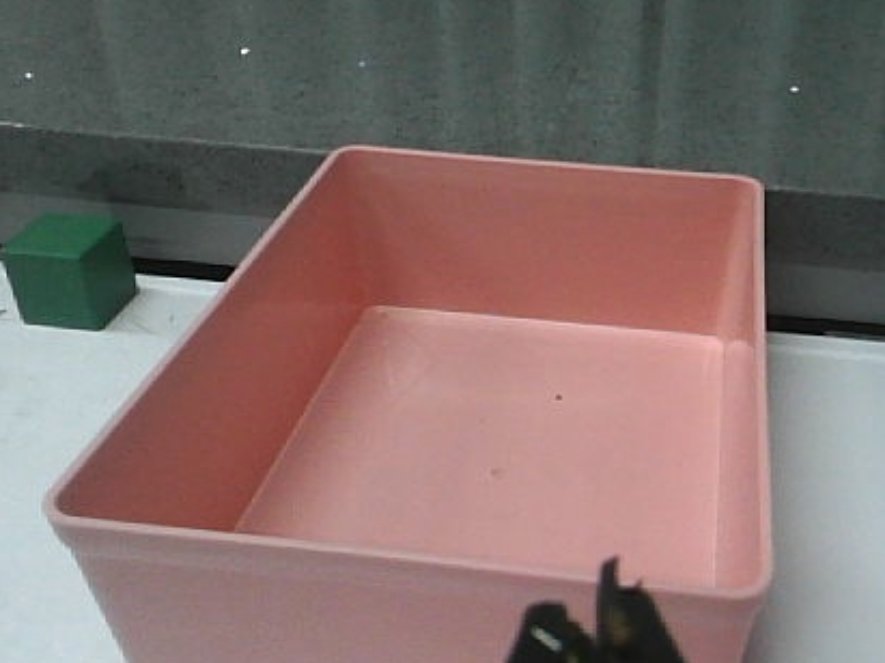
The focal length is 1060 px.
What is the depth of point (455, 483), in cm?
51.4
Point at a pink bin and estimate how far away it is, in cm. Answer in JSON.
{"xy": [476, 377], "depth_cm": 58.8}
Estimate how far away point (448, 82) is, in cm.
71.5
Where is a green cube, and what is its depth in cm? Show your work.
Location: (69, 270)
Edges: (69, 216), (69, 326)
Size in pixels = 326 - 216 = 110 px
Actual size: about 6.5 cm
Depth = focal length * actual size / size in pixels = 1060 * 6.5 / 110 = 62.6 cm
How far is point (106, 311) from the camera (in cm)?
62.6
